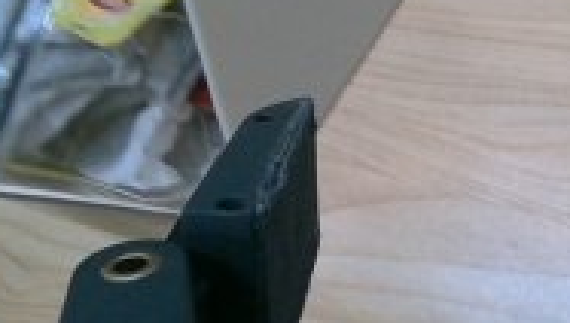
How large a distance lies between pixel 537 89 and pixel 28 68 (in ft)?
0.50

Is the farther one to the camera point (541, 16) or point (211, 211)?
point (541, 16)

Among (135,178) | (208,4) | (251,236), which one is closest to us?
(251,236)

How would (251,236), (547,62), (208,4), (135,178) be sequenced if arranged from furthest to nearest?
(547,62) → (135,178) → (208,4) → (251,236)

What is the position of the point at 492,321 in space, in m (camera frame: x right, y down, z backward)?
(0.055, 0.042, -0.170)

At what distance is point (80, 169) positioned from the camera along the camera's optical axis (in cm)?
20.1

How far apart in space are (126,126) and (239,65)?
38 millimetres

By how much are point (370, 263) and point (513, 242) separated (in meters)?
0.04

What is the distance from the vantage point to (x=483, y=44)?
23.1 cm

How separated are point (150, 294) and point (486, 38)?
19.3 centimetres

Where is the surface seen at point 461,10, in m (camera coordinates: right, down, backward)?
(0.068, -0.058, -0.244)

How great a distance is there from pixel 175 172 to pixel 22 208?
0.08m

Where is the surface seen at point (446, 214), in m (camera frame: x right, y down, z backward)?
(0.048, 0.016, -0.194)

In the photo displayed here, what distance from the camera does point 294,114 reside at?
99 millimetres

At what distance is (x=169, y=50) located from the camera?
0.19 metres

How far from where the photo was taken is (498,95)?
214mm

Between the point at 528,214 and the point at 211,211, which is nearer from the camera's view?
the point at 211,211

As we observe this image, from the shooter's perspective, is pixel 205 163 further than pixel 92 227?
No

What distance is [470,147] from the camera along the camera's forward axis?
0.674 ft

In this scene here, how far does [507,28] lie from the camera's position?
231 mm

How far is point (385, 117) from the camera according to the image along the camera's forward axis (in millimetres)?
224

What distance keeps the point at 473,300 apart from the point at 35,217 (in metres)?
0.15

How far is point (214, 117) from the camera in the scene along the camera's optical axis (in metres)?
0.20
